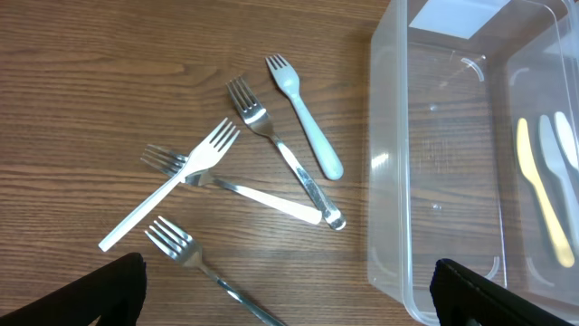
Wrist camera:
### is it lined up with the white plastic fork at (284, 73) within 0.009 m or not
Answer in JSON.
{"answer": false}

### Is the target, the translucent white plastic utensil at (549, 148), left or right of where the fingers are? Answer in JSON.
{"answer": "right"}

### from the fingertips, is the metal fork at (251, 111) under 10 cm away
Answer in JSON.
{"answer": false}

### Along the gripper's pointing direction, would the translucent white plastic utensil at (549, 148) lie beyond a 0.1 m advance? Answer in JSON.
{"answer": true}

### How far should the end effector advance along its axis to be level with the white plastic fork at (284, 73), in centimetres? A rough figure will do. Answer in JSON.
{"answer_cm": 27}

